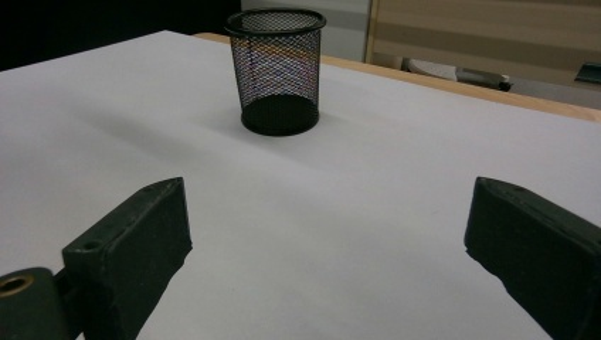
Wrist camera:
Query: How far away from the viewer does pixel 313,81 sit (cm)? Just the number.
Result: 28.9
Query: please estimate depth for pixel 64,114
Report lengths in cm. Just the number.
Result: 34.0
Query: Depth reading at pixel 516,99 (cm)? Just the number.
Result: 40.9
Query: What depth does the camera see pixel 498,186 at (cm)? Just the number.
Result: 8.4
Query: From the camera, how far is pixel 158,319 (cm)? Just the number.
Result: 15.9
